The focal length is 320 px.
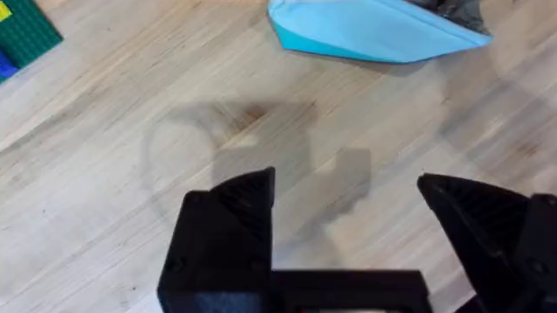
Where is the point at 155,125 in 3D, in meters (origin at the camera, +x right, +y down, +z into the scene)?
(-0.142, -0.035, 0.368)

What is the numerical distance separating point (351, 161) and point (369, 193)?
0.046 metres

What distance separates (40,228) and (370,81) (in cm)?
42.1

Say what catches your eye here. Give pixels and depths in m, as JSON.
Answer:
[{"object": "baseplate", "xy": [23, 34], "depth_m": 0.348}, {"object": "bag", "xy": [374, 34], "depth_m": 0.352}]

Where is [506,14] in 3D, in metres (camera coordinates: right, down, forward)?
(0.295, -0.184, 0.418)

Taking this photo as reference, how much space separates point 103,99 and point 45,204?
13.5 centimetres

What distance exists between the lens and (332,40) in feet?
1.184

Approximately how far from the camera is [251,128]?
381 millimetres

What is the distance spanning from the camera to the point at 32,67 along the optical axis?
35.2 centimetres

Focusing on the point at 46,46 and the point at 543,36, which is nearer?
the point at 46,46

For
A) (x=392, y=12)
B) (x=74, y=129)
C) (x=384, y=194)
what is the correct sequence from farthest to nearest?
(x=384, y=194)
(x=74, y=129)
(x=392, y=12)

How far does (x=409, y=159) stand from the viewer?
0.406 m

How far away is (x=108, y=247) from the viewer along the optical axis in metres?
0.364

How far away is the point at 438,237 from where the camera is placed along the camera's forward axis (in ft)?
1.353

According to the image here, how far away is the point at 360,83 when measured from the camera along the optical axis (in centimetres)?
39.6

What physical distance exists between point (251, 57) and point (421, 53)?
0.653 feet

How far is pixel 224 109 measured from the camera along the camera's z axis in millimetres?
377

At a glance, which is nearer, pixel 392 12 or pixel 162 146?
pixel 392 12
